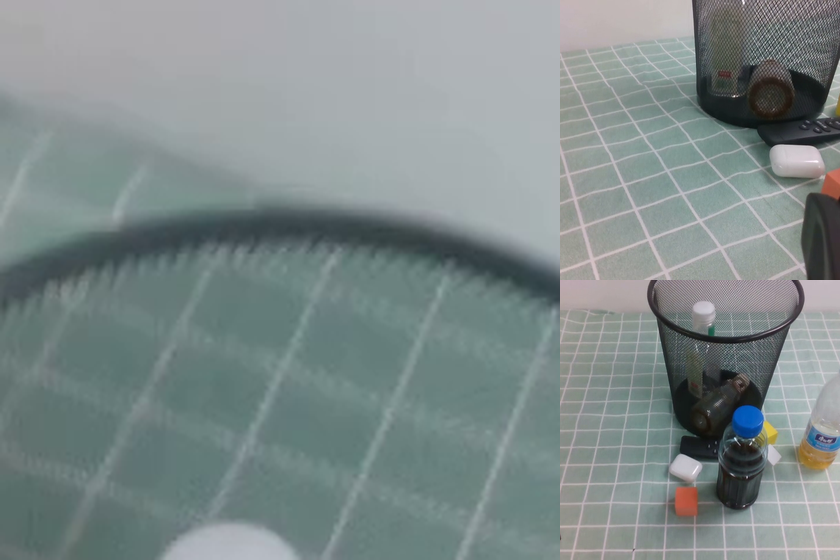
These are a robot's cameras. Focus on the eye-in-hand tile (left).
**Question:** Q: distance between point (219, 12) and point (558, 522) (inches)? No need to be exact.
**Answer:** It's about 11 in.

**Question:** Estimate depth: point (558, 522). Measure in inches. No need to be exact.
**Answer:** The depth is 29 in.

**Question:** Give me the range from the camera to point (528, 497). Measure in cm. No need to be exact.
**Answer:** Somewhere near 75 cm.

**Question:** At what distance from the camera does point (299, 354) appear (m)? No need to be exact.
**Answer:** The depth is 0.78 m.

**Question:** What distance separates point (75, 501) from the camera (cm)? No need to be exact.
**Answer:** 75 cm, roughly.

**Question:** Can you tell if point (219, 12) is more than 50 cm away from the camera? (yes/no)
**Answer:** yes

